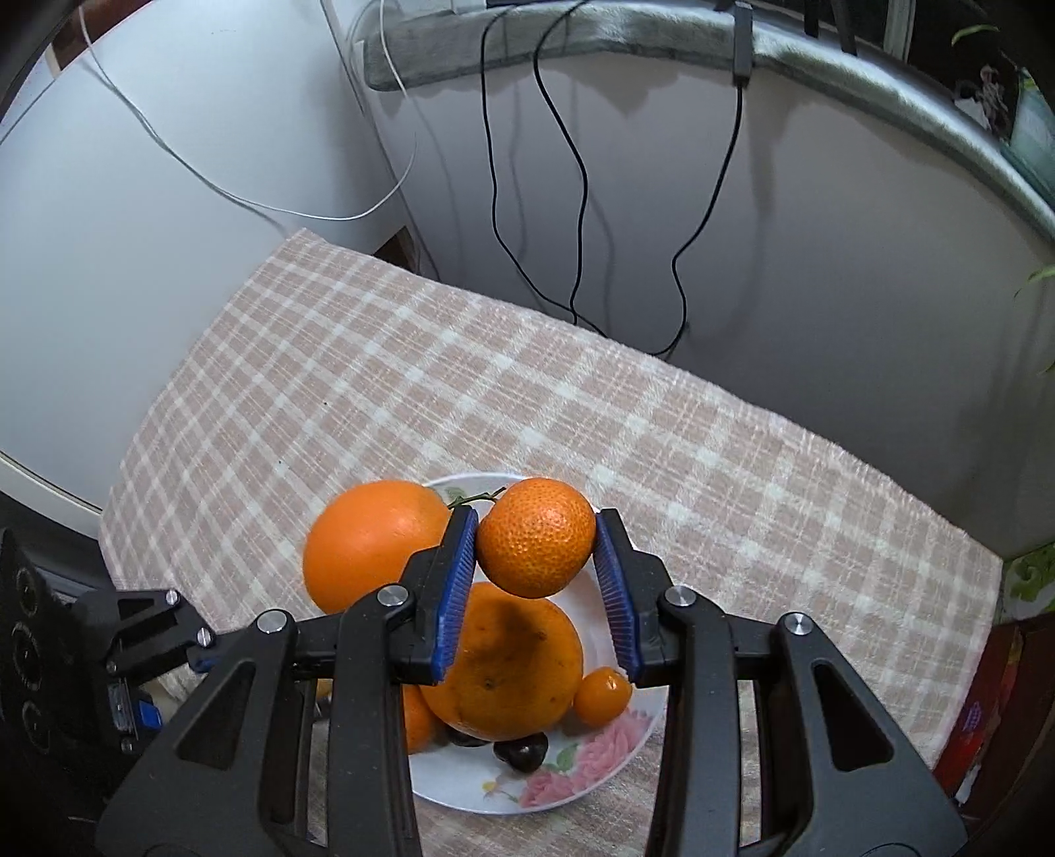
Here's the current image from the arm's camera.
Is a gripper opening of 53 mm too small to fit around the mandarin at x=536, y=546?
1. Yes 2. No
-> 2.
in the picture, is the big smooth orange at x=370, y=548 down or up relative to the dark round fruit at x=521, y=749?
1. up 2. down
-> 1.
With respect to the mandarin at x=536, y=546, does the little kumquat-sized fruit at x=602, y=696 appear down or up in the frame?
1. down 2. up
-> 1.
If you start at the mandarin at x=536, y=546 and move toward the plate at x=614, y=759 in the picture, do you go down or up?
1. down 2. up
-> 1.
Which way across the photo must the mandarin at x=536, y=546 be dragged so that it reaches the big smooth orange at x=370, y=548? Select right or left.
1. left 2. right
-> 1.
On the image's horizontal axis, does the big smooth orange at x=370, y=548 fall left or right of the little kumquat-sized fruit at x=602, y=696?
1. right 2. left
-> 2.
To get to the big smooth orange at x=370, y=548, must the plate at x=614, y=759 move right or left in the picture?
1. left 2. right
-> 1.
